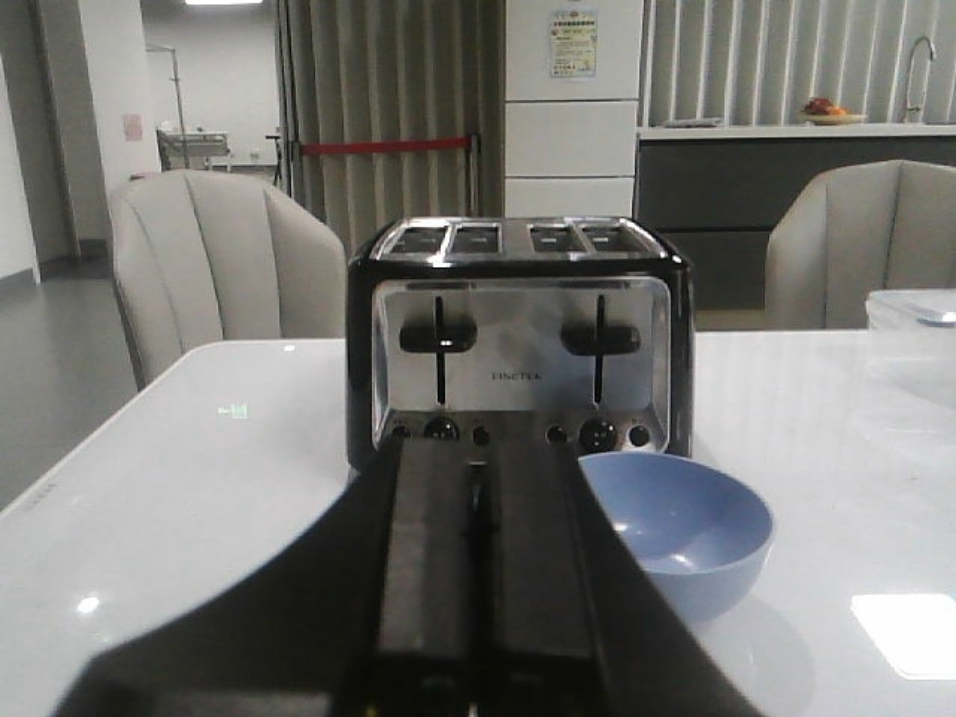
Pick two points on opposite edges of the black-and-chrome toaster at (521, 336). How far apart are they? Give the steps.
Physical size ~ 24.7 cm
Endpoints: (348, 344), (693, 330)
Size in the image = sqrt((693 - 348)**2 + (344 - 330)**2) = 345 px
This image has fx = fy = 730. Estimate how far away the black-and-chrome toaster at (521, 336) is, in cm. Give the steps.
Distance from the camera = focal length * physical size / size in the image = 730 * 24.7 / 345 = 52.3 cm
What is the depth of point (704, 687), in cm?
6.5
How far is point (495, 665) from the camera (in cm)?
6.9
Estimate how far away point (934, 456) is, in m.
0.606
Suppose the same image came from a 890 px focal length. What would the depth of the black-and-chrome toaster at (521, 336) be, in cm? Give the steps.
Distance from the camera = focal length * physical size / size in the image = 890 * 24.7 / 345 = 63.7 cm
